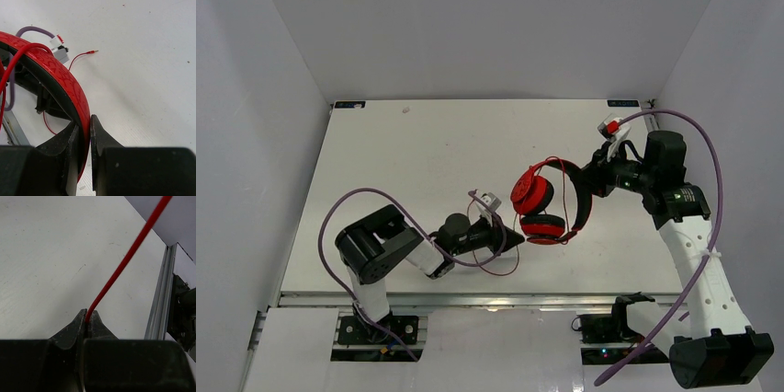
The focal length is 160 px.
Along the viewing direction, how far away is the headband near x=61, y=78? Use mm. 103
So how far is the headband near x=61, y=78 from the plug near x=94, y=51? Use mm. 415
Estimate how far from the lens pixel x=158, y=86 is. Use mm. 433
